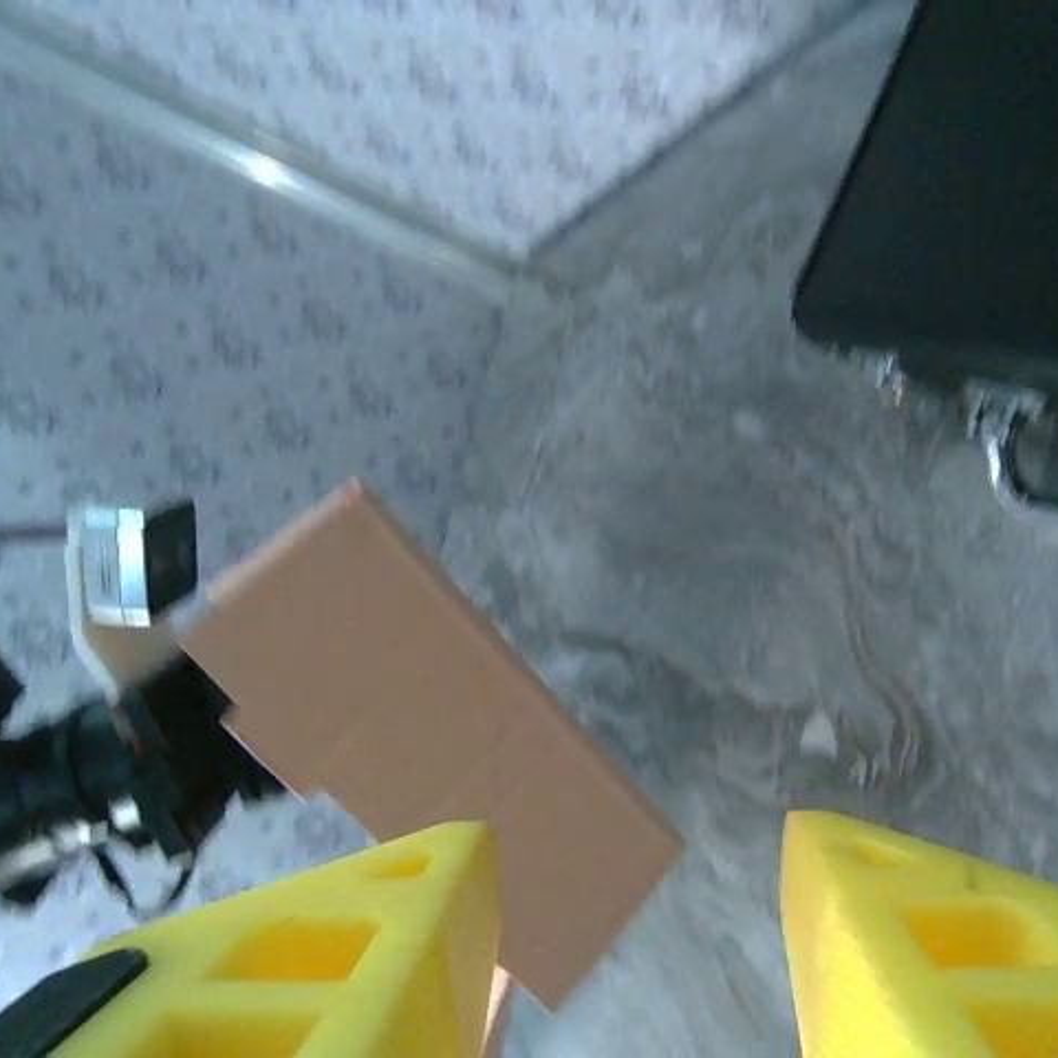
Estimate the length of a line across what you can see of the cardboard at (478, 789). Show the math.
Actual span ≈ 10.0 cm
Endpoints: (249, 560), (620, 931)
Span in the image = sqrt((620 - 249)^2 + (931 - 560)^2) = 525 px
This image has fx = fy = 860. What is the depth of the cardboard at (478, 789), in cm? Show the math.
Depth = focal length * actual span / span in the image = 860 * 10.0 / 525 = 16.4 cm
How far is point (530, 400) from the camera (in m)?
0.749
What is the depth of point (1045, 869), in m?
0.267
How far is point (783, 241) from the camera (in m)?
0.495
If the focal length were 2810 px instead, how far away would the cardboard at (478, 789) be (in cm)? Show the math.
Depth = focal length * actual span / span in the image = 2810 * 10.0 / 525 = 53.5 cm
